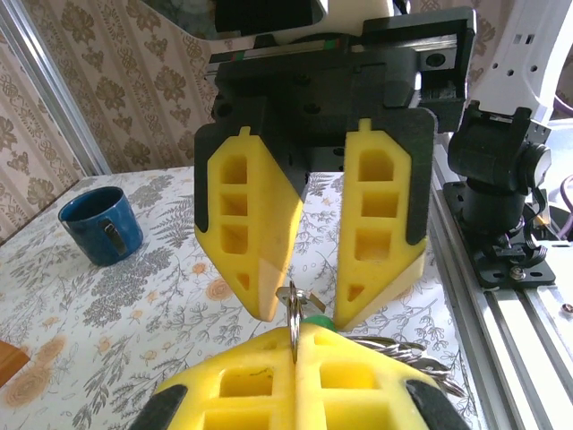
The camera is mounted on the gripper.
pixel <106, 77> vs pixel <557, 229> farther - Pixel <106, 77>.
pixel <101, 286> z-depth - 47.0 centimetres.
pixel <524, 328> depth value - 31.8 centimetres.
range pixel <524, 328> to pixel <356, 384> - 32.4 centimetres.
